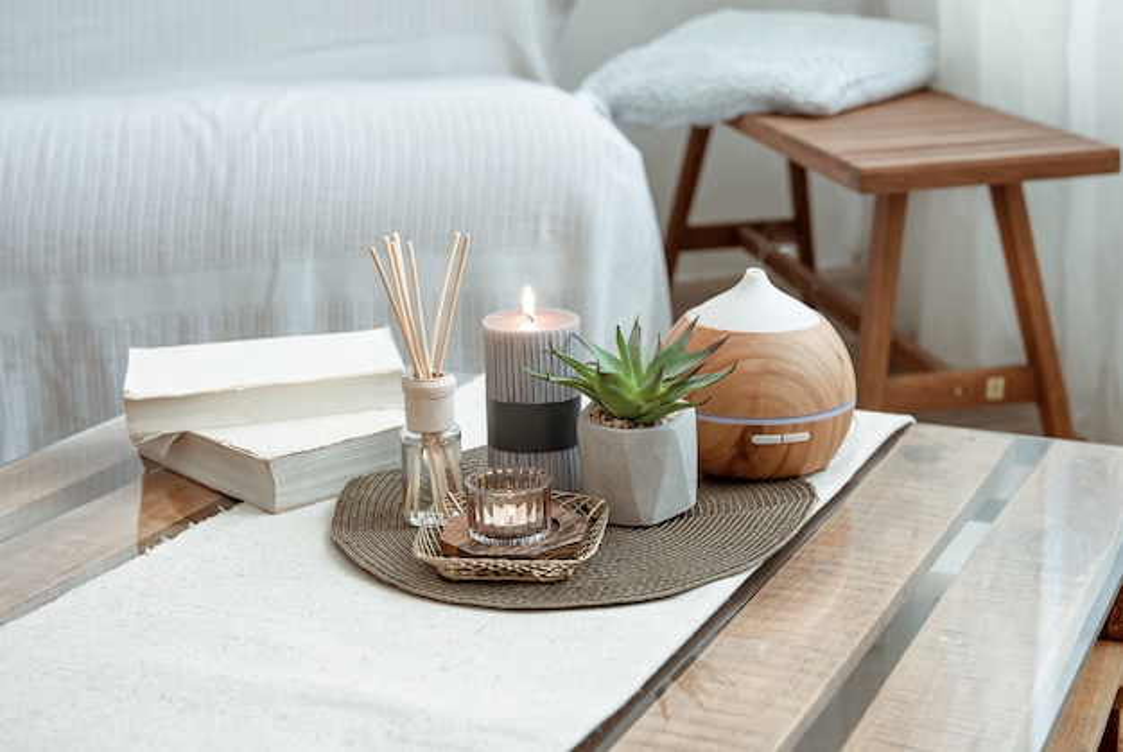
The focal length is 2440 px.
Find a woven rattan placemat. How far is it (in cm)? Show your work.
Position in the image: (612, 569)
Opposite edges: (336, 544), (799, 526)
Span in the image = sqrt((799 - 336)^2 + (544 - 526)^2) = 463 px
True span: about 32.1 cm
Depth = focal length * true span / span in the image = 2440 * 32.1 / 463 = 169.2 cm
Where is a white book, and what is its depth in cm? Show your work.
Position in the image: (261, 381)
Opposite edges: (124, 395), (400, 367)
Span in the image = sqrt((400 - 124)^2 + (395 - 367)^2) = 277 px
True span: about 21.3 cm
Depth = focal length * true span / span in the image = 2440 * 21.3 / 277 = 187.6 cm
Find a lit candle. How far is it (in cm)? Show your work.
Position in the image: (528, 397)
Opposite edges: (522, 291), (555, 487)
Span in the image = sqrt((555 - 522)^2 + (487 - 291)^2) = 199 px
True span: about 14.3 cm
Depth = focal length * true span / span in the image = 2440 * 14.3 / 199 = 175.3 cm
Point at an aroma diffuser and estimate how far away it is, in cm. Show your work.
Position in the image: (770, 384)
Opposite edges: (752, 268), (783, 476)
Span in the image = sqrt((783 - 752)^2 + (476 - 268)^2) = 210 px
True span: about 15.3 cm
Depth = focal length * true span / span in the image = 2440 * 15.3 / 210 = 177.8 cm
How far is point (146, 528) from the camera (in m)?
1.760
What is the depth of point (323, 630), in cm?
157.8
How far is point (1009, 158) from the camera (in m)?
2.712
